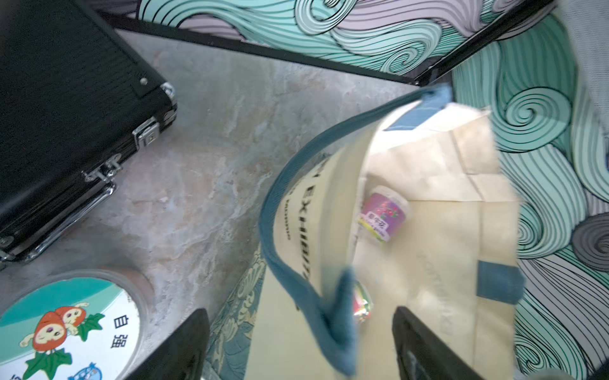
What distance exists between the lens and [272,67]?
0.38m

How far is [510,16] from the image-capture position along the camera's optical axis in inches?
19.95

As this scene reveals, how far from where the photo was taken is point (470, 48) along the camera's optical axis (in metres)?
0.58

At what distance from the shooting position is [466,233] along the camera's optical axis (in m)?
0.26

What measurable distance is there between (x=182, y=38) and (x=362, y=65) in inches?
16.24

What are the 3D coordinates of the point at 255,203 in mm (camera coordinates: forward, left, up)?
(306, 65, -14)

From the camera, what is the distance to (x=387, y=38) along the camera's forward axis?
48.8 centimetres

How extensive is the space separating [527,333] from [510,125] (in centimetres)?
54.9

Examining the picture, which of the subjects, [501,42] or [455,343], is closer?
[455,343]

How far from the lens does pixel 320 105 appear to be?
1.361 ft

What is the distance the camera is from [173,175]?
0.26 metres

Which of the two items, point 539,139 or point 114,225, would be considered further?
point 539,139

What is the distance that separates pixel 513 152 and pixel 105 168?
833mm

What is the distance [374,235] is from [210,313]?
233mm

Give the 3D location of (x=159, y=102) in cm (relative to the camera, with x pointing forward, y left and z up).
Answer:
(21.6, 14.3, 8.7)

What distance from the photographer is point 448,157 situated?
244mm

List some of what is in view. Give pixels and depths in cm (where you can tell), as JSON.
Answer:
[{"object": "blurred blue-grey strap", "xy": [330, 312]}, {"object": "black hard case", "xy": [66, 115], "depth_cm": 17.8}, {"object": "bag", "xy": [438, 266], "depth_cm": 27.6}]

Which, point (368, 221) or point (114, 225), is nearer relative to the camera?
point (114, 225)
